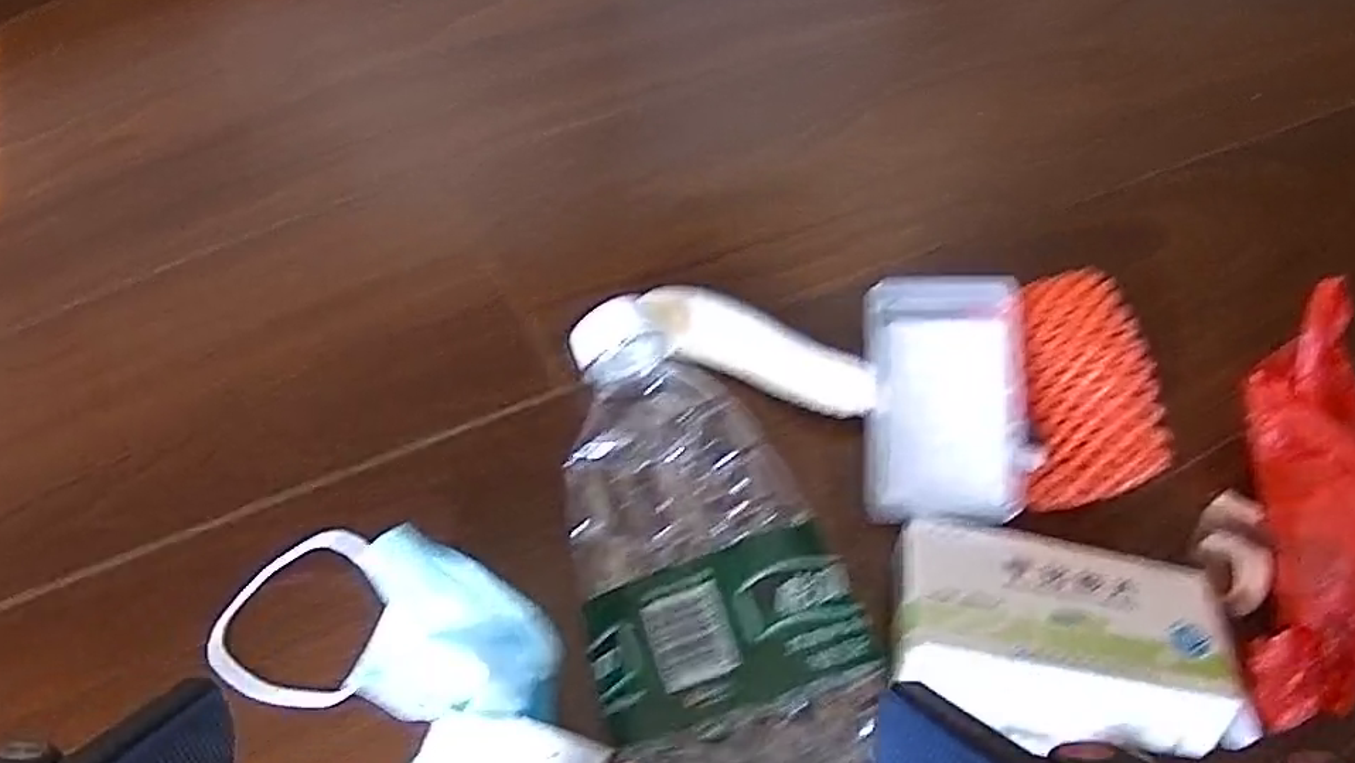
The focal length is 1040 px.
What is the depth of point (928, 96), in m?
0.490
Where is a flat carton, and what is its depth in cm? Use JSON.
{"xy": [1067, 626], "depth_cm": 31.5}
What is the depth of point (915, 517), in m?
0.360
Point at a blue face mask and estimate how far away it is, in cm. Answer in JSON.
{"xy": [442, 633], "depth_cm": 32.5}
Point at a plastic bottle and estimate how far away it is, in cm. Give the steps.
Location: (706, 583)
Edges: (586, 653), (824, 537)
Apparent size = √((824 - 586)² + (653 - 537)²) = 265 px
Physical size ≈ 9.1 cm
Depth = focal length × physical size / apparent size = 1040 × 9.1 / 265 = 35.7 cm
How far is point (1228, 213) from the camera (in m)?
0.449
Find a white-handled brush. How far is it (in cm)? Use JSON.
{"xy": [764, 351], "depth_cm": 39.7}
